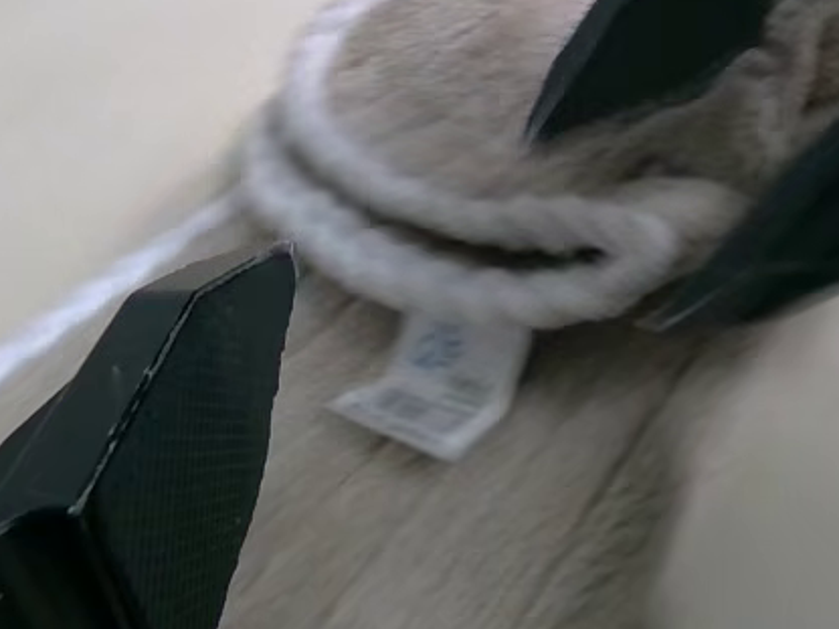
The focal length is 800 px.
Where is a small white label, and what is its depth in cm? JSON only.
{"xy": [447, 387], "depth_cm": 13.4}
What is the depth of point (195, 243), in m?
0.16
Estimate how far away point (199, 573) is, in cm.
7.0
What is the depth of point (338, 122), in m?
0.15
